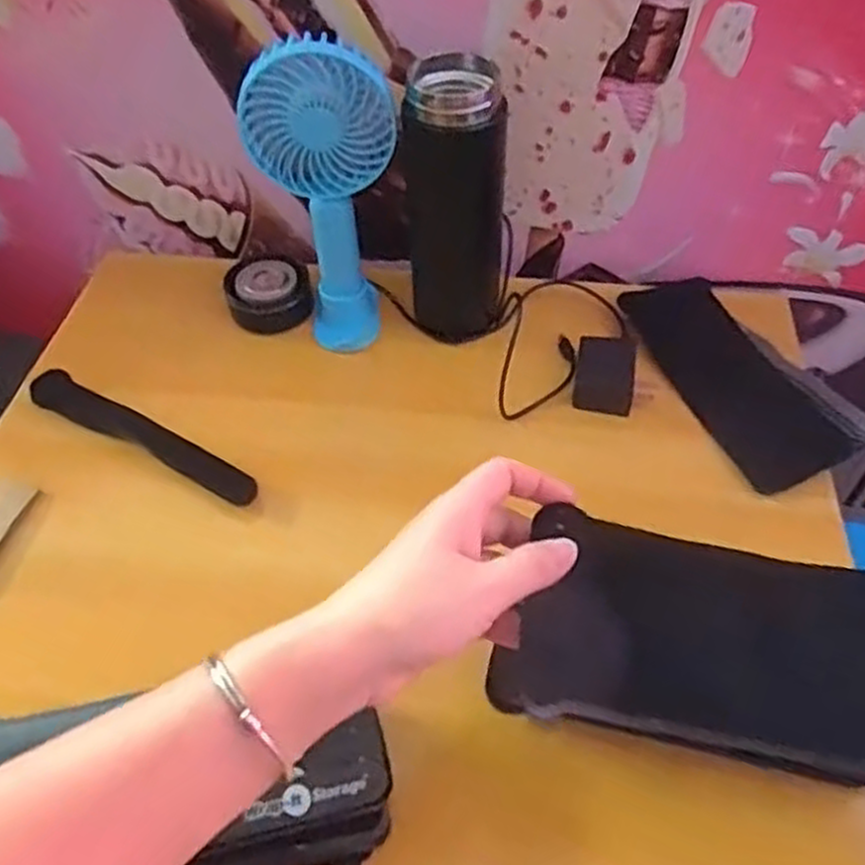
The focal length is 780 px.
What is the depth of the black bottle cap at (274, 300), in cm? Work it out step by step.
Endpoints: (224, 294), (314, 294)
Actual size ≈ 7.4 cm
Apparent size = 314 − 224 = 90 px
Distance = focal length × actual size ÷ apparent size = 780 × 7.4 ÷ 90 = 64.1 cm
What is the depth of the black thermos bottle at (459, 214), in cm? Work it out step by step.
Endpoints: (456, 53), (445, 339)
Actual size ≈ 21.2 cm
Apparent size = √((456 − 445)² + (339 − 53)²) = 286 px
Distance = focal length × actual size ÷ apparent size = 780 × 21.2 ÷ 286 = 57.8 cm
